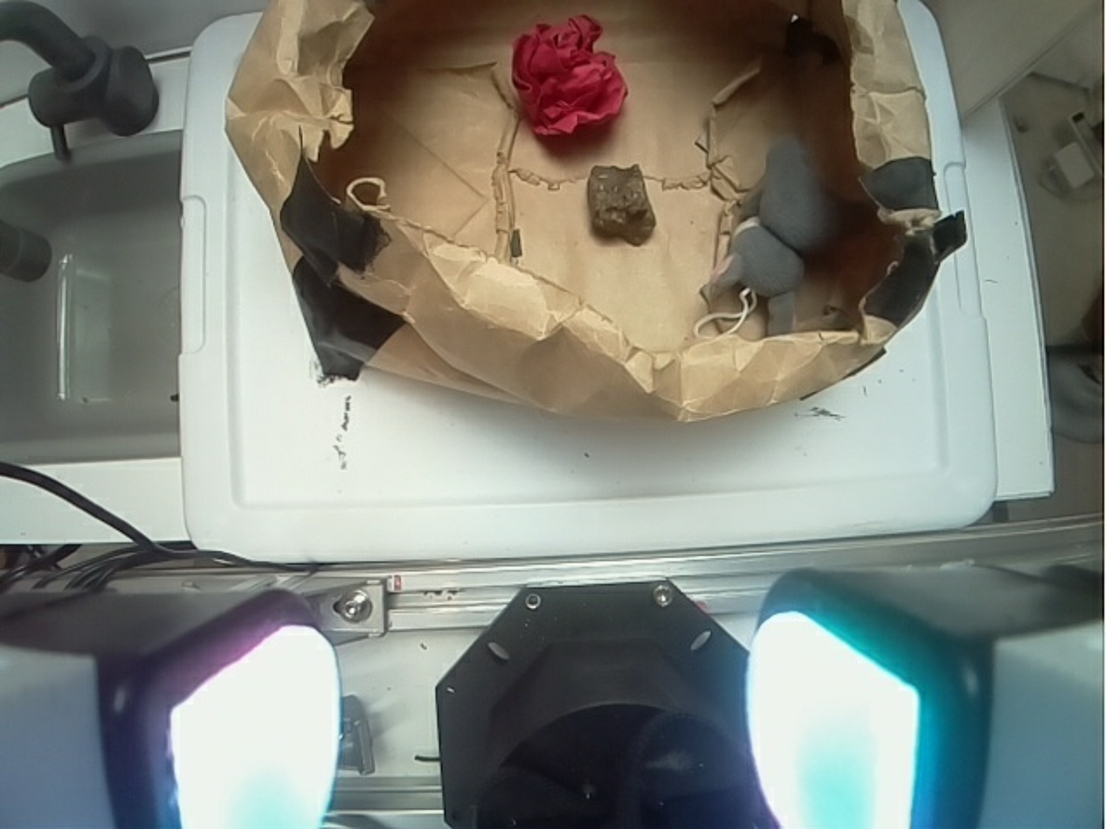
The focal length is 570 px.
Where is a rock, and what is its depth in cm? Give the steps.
Position in the image: (619, 206)
Opposite edges: (620, 169), (623, 238)
Span in the image = √((623 − 620)² + (238 − 169)²) = 69 px
True span ≈ 3.5 cm
Distance = focal length × true span ÷ span in the image = 570 × 3.5 ÷ 69 = 28.9 cm
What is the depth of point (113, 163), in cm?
34.0
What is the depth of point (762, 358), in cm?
18.9
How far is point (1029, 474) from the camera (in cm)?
29.8
